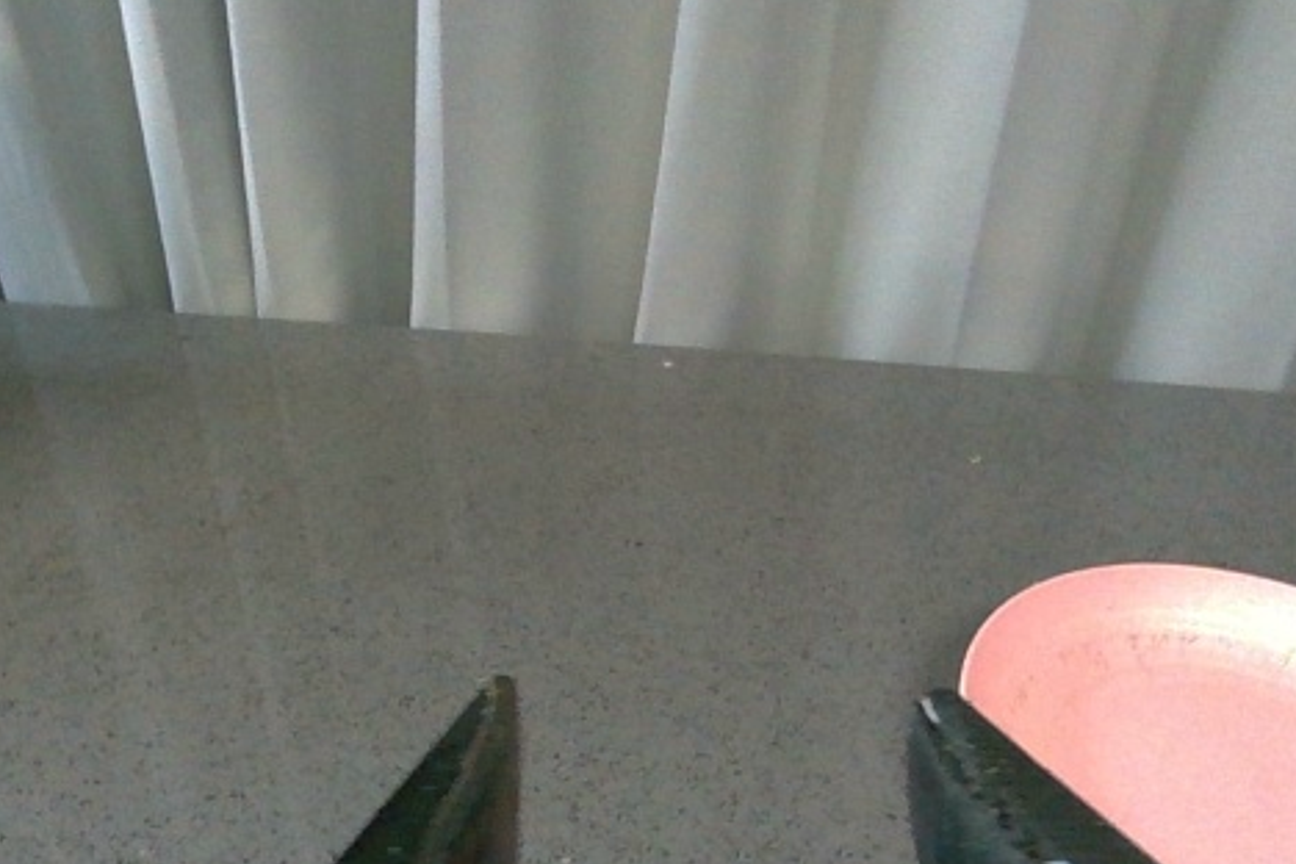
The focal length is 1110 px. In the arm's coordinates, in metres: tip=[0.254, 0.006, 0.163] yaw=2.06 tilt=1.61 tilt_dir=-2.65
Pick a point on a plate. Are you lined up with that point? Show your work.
Plate: at (1264, 779)
Where the gripper would land if lowered straight down: below the picture
Error right in the picture ≈ 0.245 m
Error up in the picture ≈ 0.234 m
Picture right, in the arm's axes = (cos(yaw), sin(yaw)) = (cos(2.06), sin(2.06)) = (-0.470, 0.883)
Picture up, in the arm's axes = (-sin(yaw), cos(yaw)) = (-0.883, -0.470)
Move = error right × picture right + error up × picture up = 0.245 × (-0.470, 0.883) + 0.234 × (-0.883, -0.470) = (-0.322, 0.106) m
Goal = tip + move = (0.254, 0.006) + (-0.322, 0.106) = (-0.068, 0.112) m
Length of the move = √((-0.322)² + 0.106²) = 0.339 m
Lined up (within 0.02 m)? 0.339 ≥ 0.02, so no
